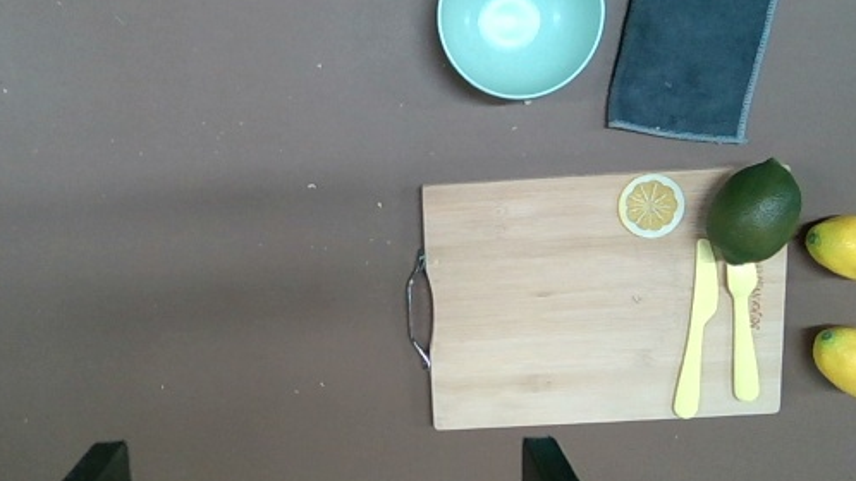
Compute the depth of the lemon slice located at 652,200 in camera coordinates. Measure in inches. 23.4 inches
The lemon slice located at 652,200 width in inches? 2.3 inches
The lemon slice located at 652,200 is how far from the cutting board located at 561,308 in inches? 5.0 inches
